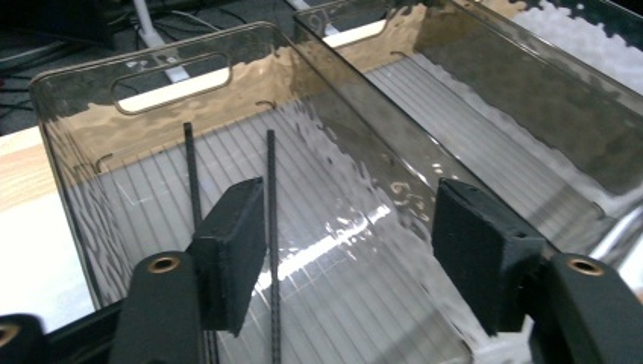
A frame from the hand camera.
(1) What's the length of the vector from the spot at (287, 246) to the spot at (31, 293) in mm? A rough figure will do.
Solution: About 152 mm, straight-line.
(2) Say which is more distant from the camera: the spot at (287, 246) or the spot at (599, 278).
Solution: Farther: the spot at (287, 246)
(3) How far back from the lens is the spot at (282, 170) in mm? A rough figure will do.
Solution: It's about 258 mm away.
